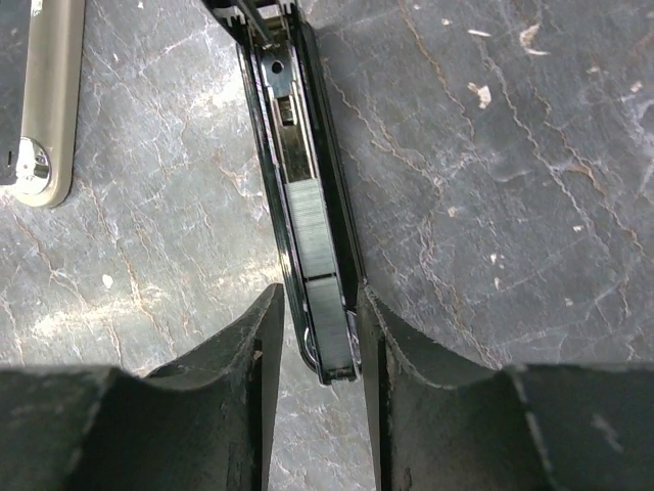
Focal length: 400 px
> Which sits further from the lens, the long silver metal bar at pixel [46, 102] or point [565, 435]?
The long silver metal bar at pixel [46, 102].
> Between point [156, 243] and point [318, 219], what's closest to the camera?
Point [318, 219].
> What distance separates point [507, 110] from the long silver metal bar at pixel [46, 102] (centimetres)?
21.2 cm.
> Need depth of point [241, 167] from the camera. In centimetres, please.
18.3 cm.
